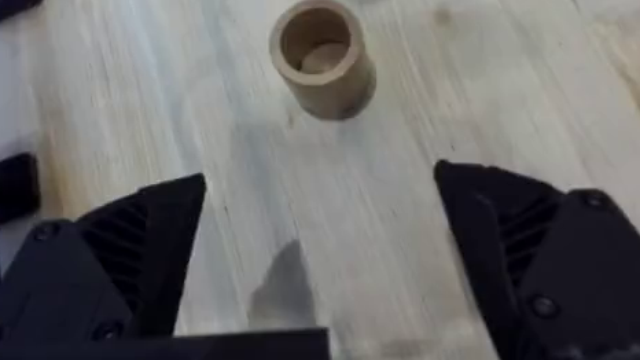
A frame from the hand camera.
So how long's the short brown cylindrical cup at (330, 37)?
Probably 8.2 cm.
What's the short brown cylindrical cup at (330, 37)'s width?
I'd say 5.4 cm.
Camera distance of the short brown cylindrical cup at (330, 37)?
Roughly 34.3 cm.
